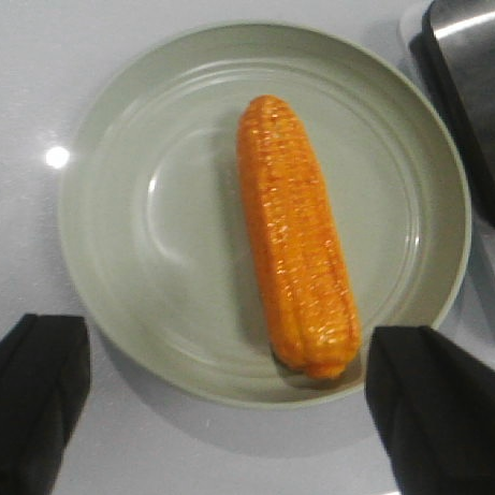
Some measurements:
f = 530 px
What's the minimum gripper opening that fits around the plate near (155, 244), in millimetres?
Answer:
196 millimetres
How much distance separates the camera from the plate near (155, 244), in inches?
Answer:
10.4 inches
